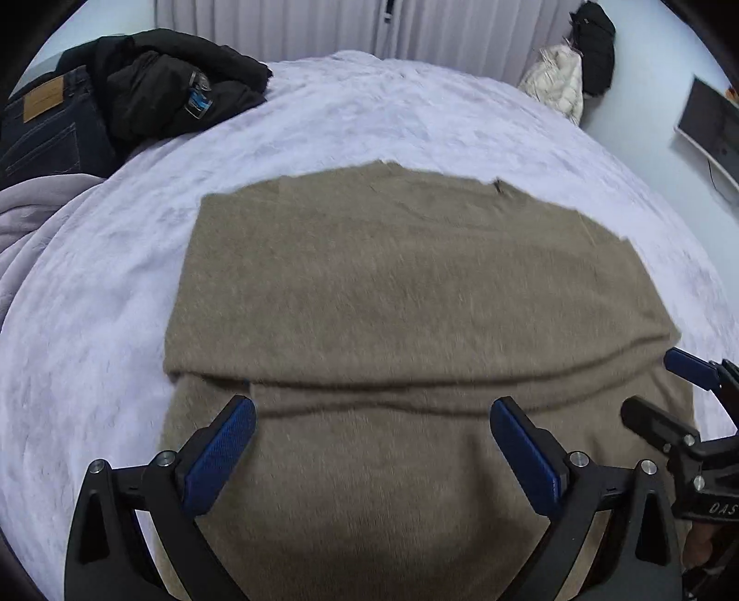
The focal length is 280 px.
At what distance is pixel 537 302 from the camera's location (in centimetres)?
16.3

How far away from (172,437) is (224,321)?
71mm

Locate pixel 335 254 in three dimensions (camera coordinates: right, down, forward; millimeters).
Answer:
(-24, -41, 184)

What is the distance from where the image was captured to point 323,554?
8.9 cm

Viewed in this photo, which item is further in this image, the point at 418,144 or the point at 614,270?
the point at 418,144

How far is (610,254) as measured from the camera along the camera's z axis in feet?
0.762

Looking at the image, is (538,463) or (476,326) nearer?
(538,463)

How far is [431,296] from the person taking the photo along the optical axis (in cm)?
16.2

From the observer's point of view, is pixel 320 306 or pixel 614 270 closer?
pixel 320 306

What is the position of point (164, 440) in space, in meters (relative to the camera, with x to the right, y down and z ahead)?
(-0.104, 0.062, 0.105)

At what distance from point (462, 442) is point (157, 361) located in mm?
177

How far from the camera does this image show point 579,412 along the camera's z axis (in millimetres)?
133

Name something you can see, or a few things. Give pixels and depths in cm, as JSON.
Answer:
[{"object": "sweater", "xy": [407, 296], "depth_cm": 16.1}]

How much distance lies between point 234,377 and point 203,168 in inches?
11.53

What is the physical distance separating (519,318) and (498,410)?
73 millimetres

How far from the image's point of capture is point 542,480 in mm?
62

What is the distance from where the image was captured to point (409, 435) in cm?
12.6

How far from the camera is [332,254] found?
0.184 meters
